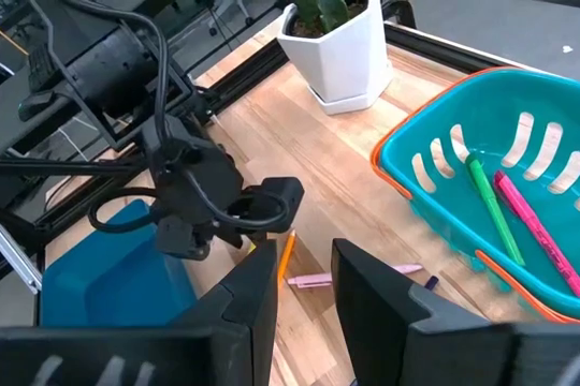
To separate the green pen at pixel (479, 178) from the gripper, is it good advice to move the green pen at pixel (479, 178) toward the camera image's left?
No.
If the green pen at pixel (479, 178) were pushed sideways toward the image's nearest edge, would it go left or right?
Right.
